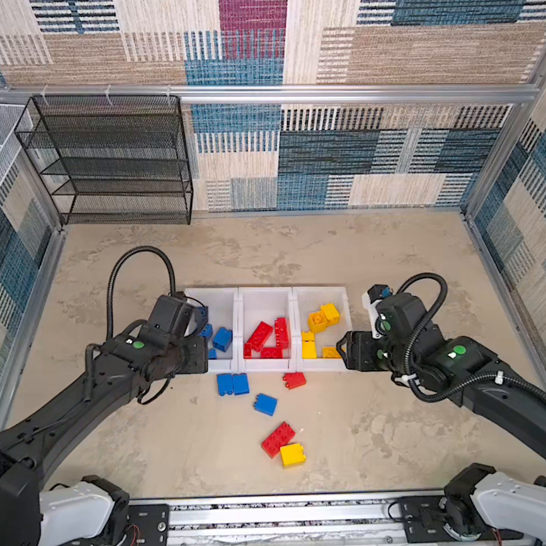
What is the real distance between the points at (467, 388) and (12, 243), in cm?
100.4
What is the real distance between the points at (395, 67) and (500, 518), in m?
0.850
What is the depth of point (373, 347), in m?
0.724
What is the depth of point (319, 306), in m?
0.995
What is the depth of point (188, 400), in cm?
89.7
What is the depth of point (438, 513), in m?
0.754
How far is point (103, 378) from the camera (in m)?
0.543
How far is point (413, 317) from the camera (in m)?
0.617
